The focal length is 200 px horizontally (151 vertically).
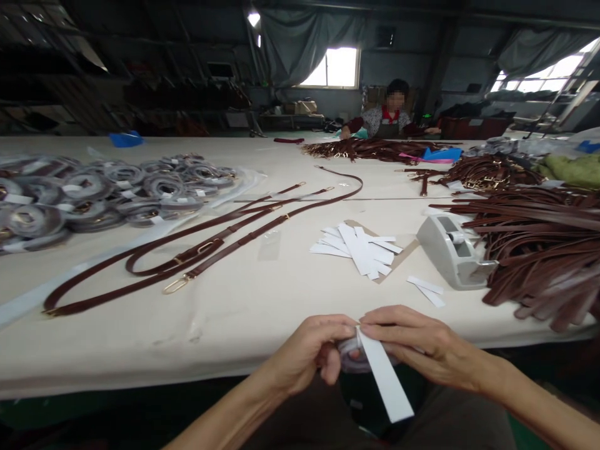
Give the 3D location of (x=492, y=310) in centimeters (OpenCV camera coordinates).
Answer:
(35.1, 21.3, 30.5)

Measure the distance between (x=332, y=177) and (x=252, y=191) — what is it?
363 mm

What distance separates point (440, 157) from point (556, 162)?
51.8cm

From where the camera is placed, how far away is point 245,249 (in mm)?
532

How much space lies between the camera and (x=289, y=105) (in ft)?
16.43

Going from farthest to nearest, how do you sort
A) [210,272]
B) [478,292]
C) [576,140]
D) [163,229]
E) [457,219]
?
1. [576,140]
2. [163,229]
3. [457,219]
4. [210,272]
5. [478,292]

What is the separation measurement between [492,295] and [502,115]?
4.85 metres

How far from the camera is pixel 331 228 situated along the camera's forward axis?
569 millimetres

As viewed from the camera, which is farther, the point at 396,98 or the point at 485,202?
the point at 396,98

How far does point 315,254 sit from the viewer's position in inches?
19.42

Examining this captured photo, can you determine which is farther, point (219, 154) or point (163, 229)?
point (219, 154)

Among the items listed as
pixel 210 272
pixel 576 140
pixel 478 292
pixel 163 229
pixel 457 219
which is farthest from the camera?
pixel 576 140

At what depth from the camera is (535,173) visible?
0.63 m

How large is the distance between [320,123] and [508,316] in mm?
6207

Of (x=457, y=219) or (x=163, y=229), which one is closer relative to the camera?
(x=457, y=219)

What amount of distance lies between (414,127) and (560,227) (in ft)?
5.76

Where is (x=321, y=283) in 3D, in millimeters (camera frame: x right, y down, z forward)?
(48, 163, 423)

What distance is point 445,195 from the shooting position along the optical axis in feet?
2.25

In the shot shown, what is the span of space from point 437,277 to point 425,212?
0.31 m

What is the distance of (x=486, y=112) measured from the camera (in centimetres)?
280.1

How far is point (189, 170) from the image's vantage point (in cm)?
92.4

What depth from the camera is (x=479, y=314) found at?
0.31m

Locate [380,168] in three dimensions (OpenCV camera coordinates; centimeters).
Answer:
(42.6, -39.9, 98.5)
